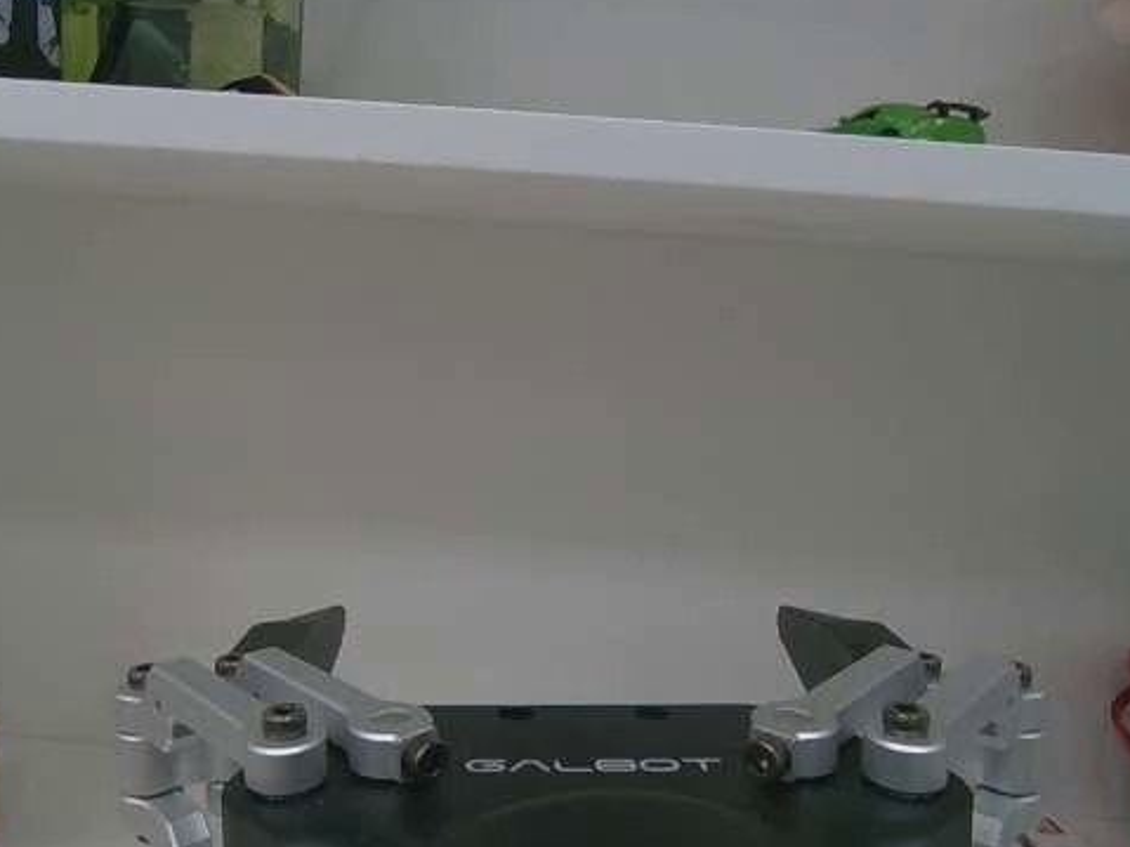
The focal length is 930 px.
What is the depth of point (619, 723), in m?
0.136
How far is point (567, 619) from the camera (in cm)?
54.7
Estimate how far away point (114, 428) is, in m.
0.537
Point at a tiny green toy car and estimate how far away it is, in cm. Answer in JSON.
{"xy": [940, 121], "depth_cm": 32.5}
